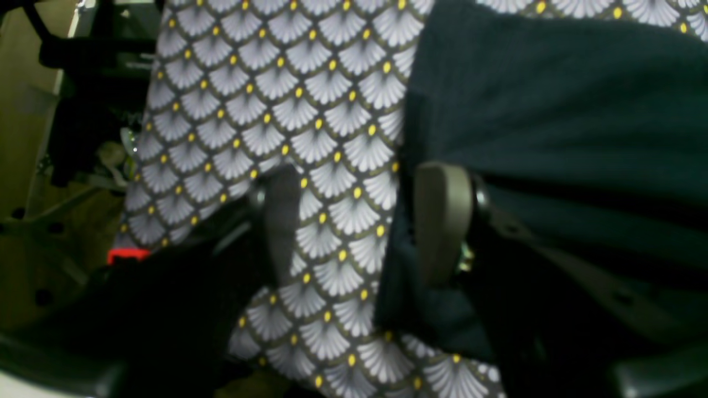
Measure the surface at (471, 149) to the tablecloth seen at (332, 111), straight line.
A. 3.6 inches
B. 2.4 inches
A. 3.6 inches
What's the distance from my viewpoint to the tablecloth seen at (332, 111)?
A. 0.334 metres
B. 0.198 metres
B. 0.198 metres
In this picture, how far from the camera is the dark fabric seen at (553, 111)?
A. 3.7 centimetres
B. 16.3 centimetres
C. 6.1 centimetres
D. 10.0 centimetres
B. 16.3 centimetres
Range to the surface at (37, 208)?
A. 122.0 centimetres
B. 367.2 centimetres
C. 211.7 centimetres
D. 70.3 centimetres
A. 122.0 centimetres
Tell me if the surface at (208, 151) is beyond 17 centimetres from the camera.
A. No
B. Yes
B. Yes
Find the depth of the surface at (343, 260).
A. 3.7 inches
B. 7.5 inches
B. 7.5 inches
